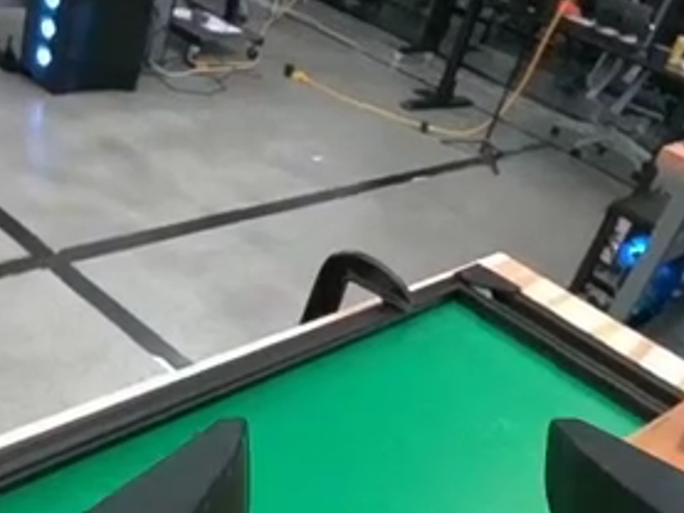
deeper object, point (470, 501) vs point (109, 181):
point (109, 181)
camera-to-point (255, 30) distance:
4.87 m
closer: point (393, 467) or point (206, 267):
point (393, 467)
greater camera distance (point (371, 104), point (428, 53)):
point (428, 53)
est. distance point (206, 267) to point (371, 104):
2.28 m
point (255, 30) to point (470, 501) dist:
4.59 m
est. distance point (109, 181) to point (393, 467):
2.38 m
